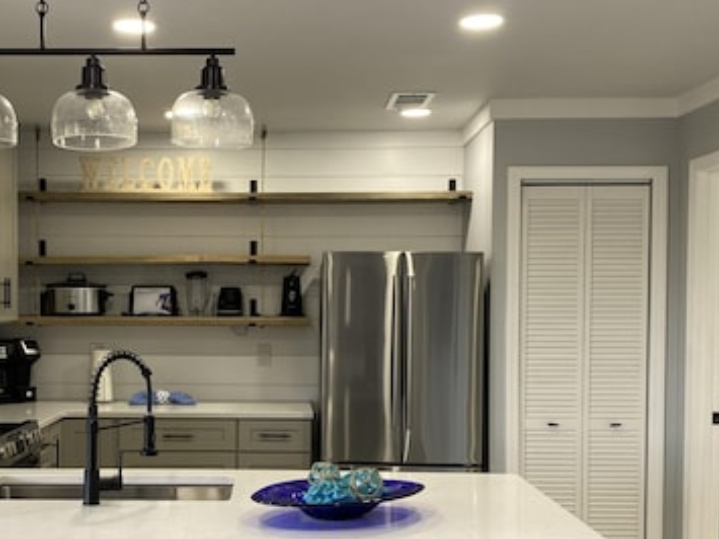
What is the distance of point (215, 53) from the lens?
254cm

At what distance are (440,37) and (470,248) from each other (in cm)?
182

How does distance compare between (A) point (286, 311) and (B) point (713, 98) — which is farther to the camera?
(A) point (286, 311)

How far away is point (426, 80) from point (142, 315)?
2.04 meters

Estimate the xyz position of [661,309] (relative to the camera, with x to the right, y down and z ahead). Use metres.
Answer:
(1.45, 0.20, 4.80)

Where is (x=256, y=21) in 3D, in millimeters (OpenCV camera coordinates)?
(-364, -860, 3355)

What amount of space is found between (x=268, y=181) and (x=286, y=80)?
4.15ft

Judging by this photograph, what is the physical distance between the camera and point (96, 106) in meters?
2.32

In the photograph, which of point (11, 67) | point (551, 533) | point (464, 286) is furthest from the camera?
point (464, 286)

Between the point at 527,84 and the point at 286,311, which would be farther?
the point at 286,311

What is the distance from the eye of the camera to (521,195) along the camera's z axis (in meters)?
4.79

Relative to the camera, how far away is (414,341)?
4.67m

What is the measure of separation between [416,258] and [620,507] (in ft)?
5.22

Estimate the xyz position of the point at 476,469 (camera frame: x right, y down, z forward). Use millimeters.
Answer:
(576, 989, 4720)

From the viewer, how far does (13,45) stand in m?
3.58

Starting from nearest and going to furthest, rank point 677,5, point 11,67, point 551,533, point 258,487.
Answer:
1. point 551,533
2. point 258,487
3. point 677,5
4. point 11,67

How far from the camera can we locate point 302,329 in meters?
5.44

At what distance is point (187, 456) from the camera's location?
4.81 metres

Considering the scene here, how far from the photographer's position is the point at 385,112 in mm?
4929

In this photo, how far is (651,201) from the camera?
483cm

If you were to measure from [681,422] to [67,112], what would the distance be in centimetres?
347

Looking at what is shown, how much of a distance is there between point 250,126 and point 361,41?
4.33 feet
